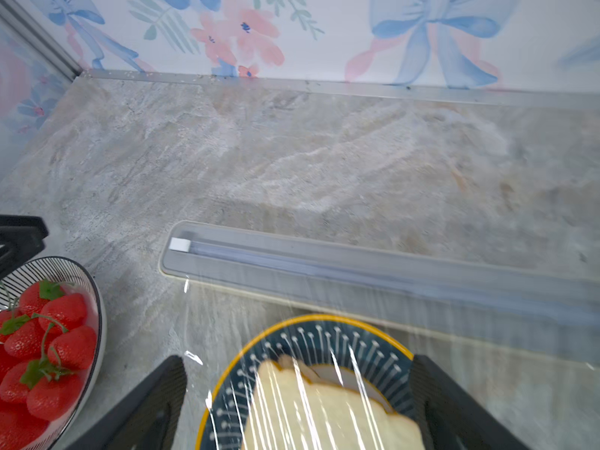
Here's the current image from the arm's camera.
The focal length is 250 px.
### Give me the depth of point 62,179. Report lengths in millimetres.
roughly 407 millimetres

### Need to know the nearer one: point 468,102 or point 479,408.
point 479,408

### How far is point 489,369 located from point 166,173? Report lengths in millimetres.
roughly 427 millimetres

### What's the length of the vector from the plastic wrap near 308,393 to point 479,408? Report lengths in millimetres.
roughly 156 millimetres

